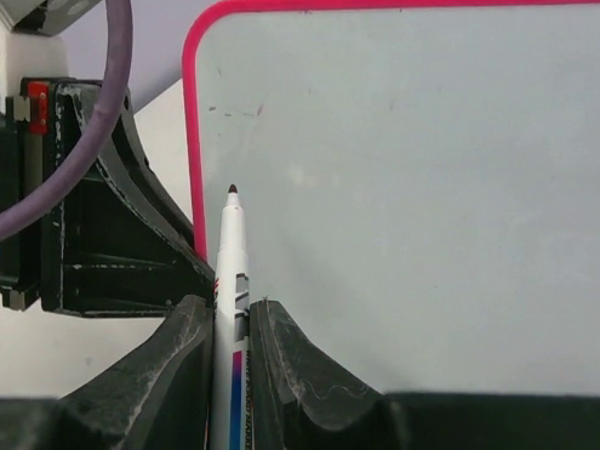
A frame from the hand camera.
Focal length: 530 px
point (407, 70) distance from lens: 19.1 cm
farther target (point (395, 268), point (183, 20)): point (183, 20)
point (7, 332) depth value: 45.0 cm
